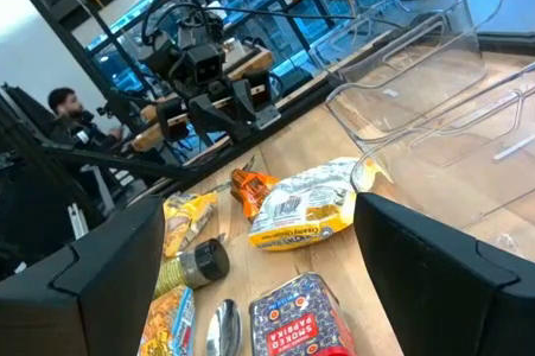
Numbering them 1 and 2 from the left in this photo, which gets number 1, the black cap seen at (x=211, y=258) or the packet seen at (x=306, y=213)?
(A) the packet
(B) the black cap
B
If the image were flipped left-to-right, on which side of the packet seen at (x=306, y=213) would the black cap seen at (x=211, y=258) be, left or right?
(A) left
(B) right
B
